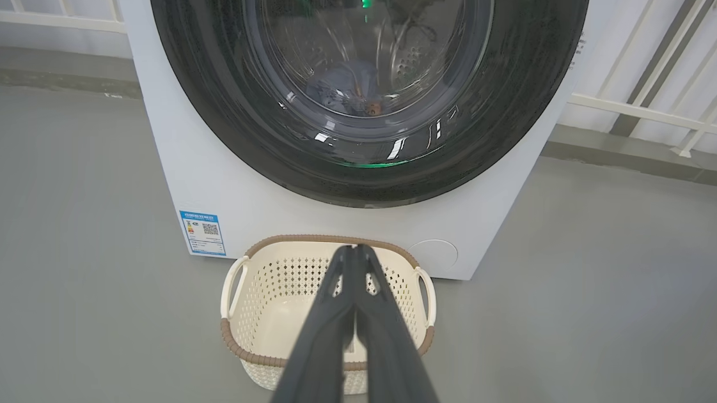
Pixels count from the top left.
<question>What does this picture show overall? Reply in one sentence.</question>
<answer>A dark gripper reaches over a cream basket with a brown rim, which sits on a grey floor in front of a white front-loading washing machine.</answer>
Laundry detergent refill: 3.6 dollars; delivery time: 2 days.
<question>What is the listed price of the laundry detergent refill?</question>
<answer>The laundry detergent refill costs 3.6 dollars.</answer>
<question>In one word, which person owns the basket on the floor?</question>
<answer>Unknown</answer>
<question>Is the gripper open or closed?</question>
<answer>The gripper is closed.</answer>
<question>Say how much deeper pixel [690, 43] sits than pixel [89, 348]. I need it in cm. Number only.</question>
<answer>47.1</answer>
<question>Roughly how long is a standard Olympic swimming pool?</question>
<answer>50 metres</answer>
